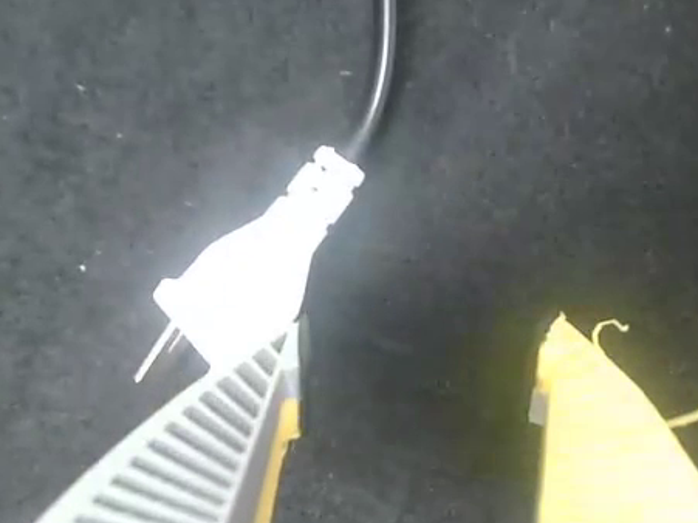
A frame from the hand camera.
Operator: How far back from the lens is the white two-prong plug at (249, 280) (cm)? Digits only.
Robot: 12.5
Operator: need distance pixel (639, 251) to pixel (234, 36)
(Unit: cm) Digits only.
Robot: 8.0
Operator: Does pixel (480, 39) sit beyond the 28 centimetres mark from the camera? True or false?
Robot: False
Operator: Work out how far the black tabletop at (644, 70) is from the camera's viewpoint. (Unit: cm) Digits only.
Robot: 11.6
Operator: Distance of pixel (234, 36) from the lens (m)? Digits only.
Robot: 0.114
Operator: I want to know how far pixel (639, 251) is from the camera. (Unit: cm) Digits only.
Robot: 12.5
